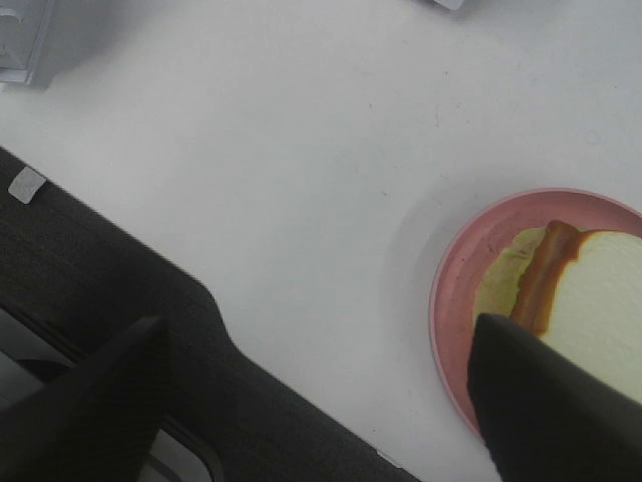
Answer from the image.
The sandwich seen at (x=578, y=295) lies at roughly 32.3 centimeters from the camera.
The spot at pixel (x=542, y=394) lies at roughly 8.9 centimeters from the camera.
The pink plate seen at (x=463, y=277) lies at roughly 36.3 centimeters from the camera.
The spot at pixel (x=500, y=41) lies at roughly 45.0 centimeters from the camera.
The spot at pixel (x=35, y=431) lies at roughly 7.1 centimeters from the camera.
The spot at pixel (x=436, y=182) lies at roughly 40.1 centimeters from the camera.
